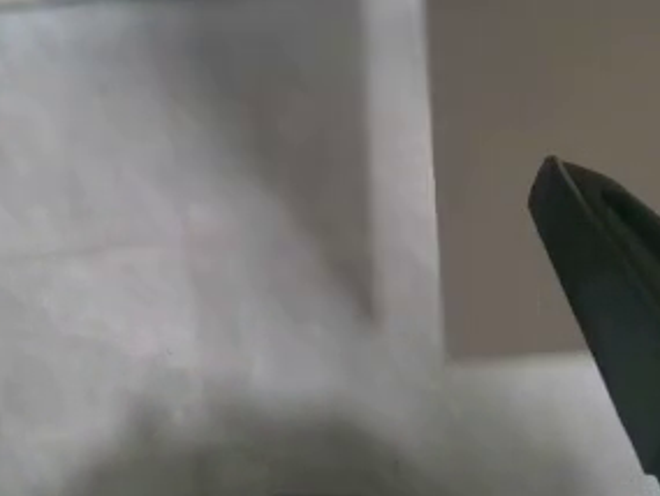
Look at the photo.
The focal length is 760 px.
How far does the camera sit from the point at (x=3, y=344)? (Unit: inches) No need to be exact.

Approximately 27 in

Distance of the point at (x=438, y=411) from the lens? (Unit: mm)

Approximately 784 mm

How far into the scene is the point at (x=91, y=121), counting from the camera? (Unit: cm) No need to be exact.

Approximately 74 cm

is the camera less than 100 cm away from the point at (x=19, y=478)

Yep

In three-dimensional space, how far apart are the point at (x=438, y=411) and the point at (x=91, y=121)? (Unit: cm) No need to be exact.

Approximately 46 cm

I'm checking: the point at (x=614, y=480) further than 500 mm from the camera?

Yep

